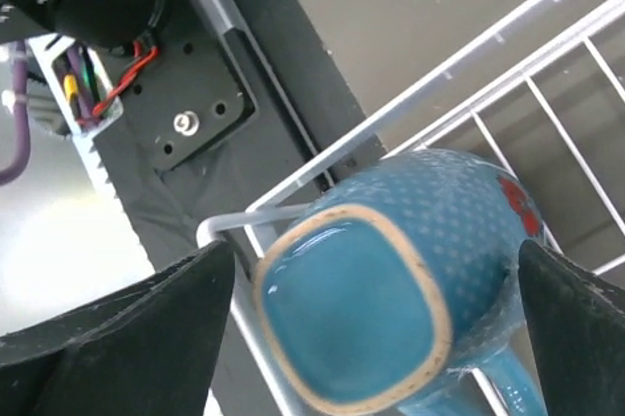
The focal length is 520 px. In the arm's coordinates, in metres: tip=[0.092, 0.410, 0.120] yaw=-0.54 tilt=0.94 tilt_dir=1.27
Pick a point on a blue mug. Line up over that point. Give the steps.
Blue mug: pixel (409, 244)
Going straight down, the gripper lands at: (375, 252)
Gap right in the image ≈ 0.016 m
Gap up in the image ≈ 0.005 m
Image right, in the arm's axes = (cos(yaw), sin(yaw)) = (cos(-0.54), sin(-0.54)) = (0.858, -0.514)
Image up, in the arm's axes = (-sin(yaw), cos(yaw)) = (0.514, 0.858)
Move = gap right × image right + gap up × image up = 0.016 × (0.858, -0.514) + 0.005 × (0.514, 0.858) = (0.016, -0.004) m
Target = tip + move = (0.092, 0.410) + (0.016, -0.004) = (0.108, 0.406) m
Length of the move = √(0.016² + (-0.004)²) = 0.016 m
Lined up already (within 0.02 m)? 0.016 < 0.02, so yes
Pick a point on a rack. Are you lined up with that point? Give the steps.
Rack: pixel (561, 43)
Going straight down, the gripper lands at: (375, 252)
Gap right in the image ≈ 0.052 m
Gap up in the image ≈ 0.077 m
Image right, in the arm's axes = (cos(yaw), sin(yaw)) = (cos(-0.54), sin(-0.54)) = (0.858, -0.514)
Image up, in the arm's axes = (-sin(yaw), cos(yaw)) = (0.514, 0.858)
Move = gap right × image right + gap up × image up = 0.052 × (0.858, -0.514) + 0.077 × (0.514, 0.858) = (0.084, 0.039) m
Target = tip + move = (0.092, 0.410) + (0.084, 0.039) = (0.176, 0.449) m
Length of the move = √(0.084² + 0.039²) = 0.093 m
Lined up (within 0.02 m)? 0.093 ≥ 0.02, so no
